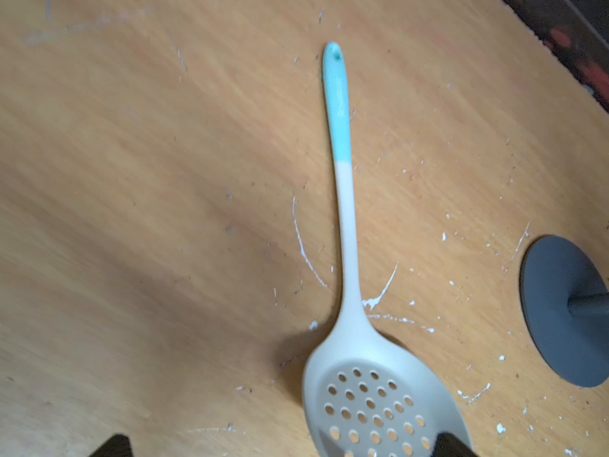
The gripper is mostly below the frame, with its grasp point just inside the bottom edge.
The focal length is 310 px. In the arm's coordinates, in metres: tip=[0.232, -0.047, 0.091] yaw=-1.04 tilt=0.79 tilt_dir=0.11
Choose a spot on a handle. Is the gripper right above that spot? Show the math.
Handle: at (333, 57)
Spot straight below the gripper: (216, 405)
Error right in the picture ≈ 0.084 m
Error up in the picture ≈ 0.248 m
Picture right, in the arm's axes = (cos(yaw), sin(yaw)) = (cos(-1.04), sin(-1.04)) = (0.506, -0.862)
Picture up, in the arm's axes = (-sin(yaw), cos(yaw)) = (0.862, 0.506)
Move = error right * picture right + error up * picture up = 0.084 * (0.506, -0.862) + 0.248 * (0.862, 0.506) = (0.256, 0.053) m
Target = tip + move = (0.232, -0.047) + (0.256, 0.053) = (0.488, 0.006) m
Length of the move = sqrt(0.256^2 + 0.053^2) = 0.261 m
Lined up (within 0.02 m)? 0.261 >= 0.02, so no
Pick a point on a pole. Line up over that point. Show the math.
Pole: at (593, 303)
Spot straight below the gripper: (216, 405)
Error right in the picture ≈ 0.340 m
Error up in the picture ≈ 0.067 m
Picture right, in the arm's axes = (cos(yaw), sin(yaw)) = (cos(-1.04), sin(-1.04)) = (0.506, -0.862)
Picture up, in the arm's axes = (-sin(yaw), cos(yaw)) = (0.862, 0.506)
Move = error right * picture right + error up * picture up = 0.340 * (0.506, -0.862) + 0.067 * (0.862, 0.506) = (0.230, -0.259) m
Target = tip + move = (0.232, -0.047) + (0.230, -0.259) = (0.462, -0.306) m
Length of the move = sqrt(0.230^2 + (-0.259)^2) = 0.346 m
Lined up before the move (within 0.02 m)? 0.346 >= 0.02, so no
